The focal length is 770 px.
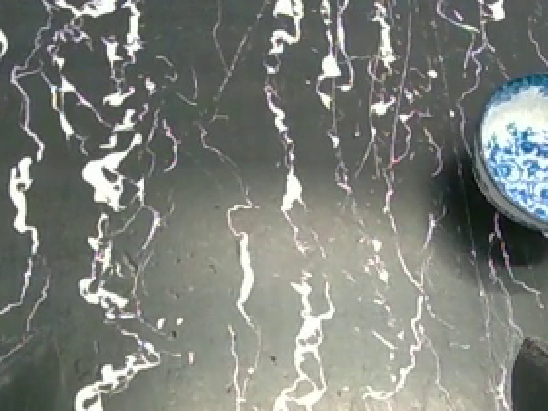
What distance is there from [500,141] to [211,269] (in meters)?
0.228

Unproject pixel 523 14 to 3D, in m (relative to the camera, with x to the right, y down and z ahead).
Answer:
(0.204, -0.155, 0.626)

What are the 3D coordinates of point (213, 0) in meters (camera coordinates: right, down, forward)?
(-0.045, -0.152, 0.580)

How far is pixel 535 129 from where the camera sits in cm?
55.4

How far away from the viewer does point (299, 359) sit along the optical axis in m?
0.475

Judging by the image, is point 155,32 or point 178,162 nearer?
point 178,162

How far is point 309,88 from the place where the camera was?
561 millimetres

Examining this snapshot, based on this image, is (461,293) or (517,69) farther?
(517,69)

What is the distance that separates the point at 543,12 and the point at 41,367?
58.9 centimetres

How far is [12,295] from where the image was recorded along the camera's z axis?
0.464 meters

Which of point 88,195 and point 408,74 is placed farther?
point 408,74

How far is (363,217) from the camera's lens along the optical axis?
52.4 centimetres

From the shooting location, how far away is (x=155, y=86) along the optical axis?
54.1cm

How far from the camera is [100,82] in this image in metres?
0.536

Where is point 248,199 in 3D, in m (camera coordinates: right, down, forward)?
(-0.017, -0.004, 0.516)

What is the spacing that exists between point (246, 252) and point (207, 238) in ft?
0.088

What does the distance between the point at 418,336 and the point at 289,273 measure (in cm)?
9.3

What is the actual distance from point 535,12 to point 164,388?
424mm

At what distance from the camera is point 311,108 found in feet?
1.818

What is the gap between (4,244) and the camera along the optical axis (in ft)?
1.563

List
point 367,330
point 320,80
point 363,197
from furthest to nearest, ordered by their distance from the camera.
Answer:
point 320,80 → point 363,197 → point 367,330

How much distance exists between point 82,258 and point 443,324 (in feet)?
0.778

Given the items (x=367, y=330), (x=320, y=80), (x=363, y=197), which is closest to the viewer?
(x=367, y=330)
